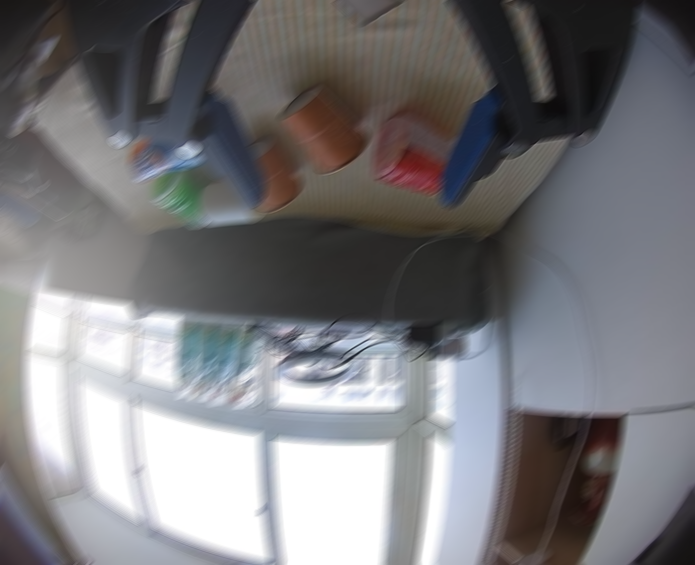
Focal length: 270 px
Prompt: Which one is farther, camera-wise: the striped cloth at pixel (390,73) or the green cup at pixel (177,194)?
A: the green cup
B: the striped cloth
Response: A

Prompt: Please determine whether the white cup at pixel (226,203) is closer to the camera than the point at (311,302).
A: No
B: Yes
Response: B

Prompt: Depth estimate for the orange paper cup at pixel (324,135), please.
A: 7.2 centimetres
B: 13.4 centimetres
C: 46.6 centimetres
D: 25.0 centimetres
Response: D

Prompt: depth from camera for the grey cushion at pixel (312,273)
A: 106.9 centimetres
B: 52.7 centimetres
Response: B

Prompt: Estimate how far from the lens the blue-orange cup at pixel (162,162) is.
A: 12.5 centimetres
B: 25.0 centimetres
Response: B

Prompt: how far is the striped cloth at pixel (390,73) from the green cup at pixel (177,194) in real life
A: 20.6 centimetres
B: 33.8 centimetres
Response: B

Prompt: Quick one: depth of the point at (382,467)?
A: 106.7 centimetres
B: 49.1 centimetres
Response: A

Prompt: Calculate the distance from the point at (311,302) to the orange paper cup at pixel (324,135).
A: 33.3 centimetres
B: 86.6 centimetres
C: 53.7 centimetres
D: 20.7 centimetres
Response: A

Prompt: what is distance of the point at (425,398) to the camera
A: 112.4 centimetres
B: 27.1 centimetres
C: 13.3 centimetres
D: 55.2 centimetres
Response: A

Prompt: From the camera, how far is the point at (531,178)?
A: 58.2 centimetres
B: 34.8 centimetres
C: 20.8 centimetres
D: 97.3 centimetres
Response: B

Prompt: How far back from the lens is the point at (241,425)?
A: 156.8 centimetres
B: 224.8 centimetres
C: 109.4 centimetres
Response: C

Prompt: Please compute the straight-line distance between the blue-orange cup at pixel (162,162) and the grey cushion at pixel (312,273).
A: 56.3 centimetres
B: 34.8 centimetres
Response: B

